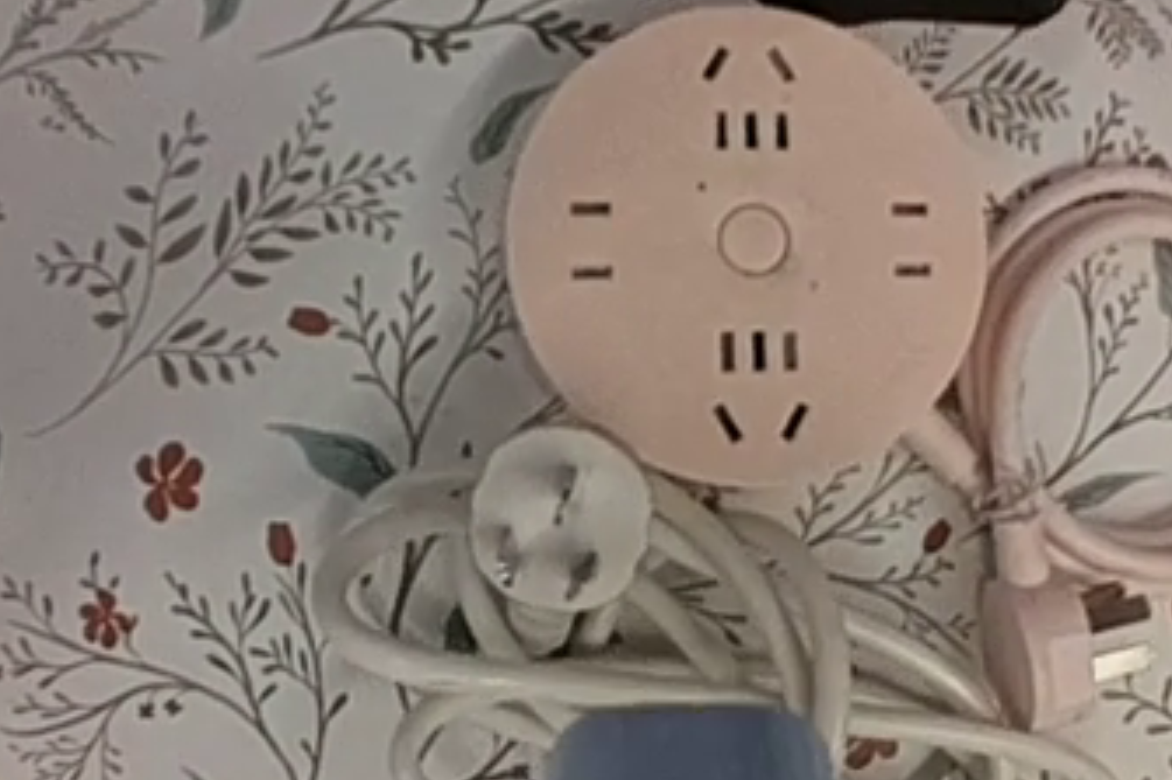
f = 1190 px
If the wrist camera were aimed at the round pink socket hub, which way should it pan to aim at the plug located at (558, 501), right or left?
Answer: left
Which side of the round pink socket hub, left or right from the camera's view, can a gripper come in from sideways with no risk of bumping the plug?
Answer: right
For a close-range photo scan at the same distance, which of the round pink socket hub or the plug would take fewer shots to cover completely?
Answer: the plug
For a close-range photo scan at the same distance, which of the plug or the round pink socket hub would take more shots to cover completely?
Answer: the round pink socket hub
